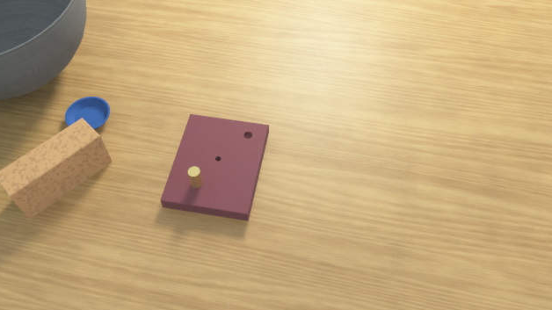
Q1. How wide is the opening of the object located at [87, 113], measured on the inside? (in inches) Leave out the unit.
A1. 1.8

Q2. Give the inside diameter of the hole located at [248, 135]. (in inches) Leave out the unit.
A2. 0.4

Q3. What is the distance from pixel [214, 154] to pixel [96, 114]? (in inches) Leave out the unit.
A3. 6.2

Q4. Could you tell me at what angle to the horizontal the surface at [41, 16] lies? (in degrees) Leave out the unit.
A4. 44

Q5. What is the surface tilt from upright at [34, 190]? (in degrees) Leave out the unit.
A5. 0

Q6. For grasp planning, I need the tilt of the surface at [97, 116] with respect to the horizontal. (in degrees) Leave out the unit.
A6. 0

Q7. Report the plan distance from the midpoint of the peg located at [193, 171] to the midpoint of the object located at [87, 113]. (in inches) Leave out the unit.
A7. 6.5

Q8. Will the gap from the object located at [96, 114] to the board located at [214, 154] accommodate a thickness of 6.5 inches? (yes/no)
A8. no

